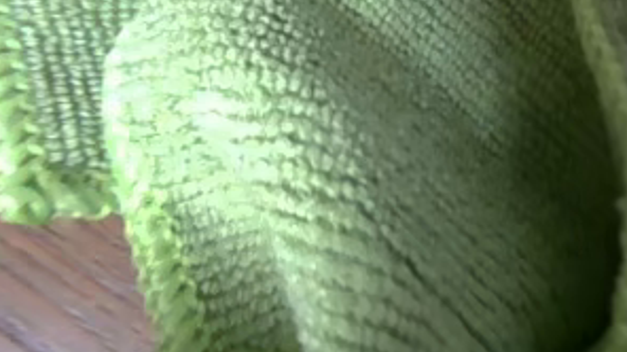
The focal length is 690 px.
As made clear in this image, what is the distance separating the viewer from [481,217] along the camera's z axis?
71 millimetres

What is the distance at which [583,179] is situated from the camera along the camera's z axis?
7.5 centimetres

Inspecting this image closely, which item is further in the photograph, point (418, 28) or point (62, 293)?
point (62, 293)

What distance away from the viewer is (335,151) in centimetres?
6.8

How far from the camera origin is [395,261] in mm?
66

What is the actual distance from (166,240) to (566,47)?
1.92 inches

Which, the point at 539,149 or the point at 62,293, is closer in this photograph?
the point at 539,149

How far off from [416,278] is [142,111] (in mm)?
34

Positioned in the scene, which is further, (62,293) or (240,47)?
(62,293)

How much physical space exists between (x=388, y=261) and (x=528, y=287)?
0.054ft

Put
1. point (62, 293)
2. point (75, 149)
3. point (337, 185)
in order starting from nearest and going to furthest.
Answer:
point (337, 185)
point (75, 149)
point (62, 293)

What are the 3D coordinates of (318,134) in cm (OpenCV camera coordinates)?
(0.1, -0.4, 6.8)

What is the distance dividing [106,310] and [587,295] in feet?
0.445

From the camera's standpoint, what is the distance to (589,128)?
7.5cm

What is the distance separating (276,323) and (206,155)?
0.018 meters

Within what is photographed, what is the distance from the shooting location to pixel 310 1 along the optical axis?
0.244 feet

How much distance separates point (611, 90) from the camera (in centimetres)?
7.2

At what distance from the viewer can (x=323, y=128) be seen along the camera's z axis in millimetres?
69

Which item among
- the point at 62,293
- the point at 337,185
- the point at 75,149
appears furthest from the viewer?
the point at 62,293

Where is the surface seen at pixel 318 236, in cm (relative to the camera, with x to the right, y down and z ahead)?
(0.1, 0.6, 6.7)

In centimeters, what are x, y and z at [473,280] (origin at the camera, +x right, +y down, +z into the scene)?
(1.6, 1.0, 6.9)

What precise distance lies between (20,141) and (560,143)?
2.52 inches

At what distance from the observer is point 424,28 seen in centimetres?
7.6
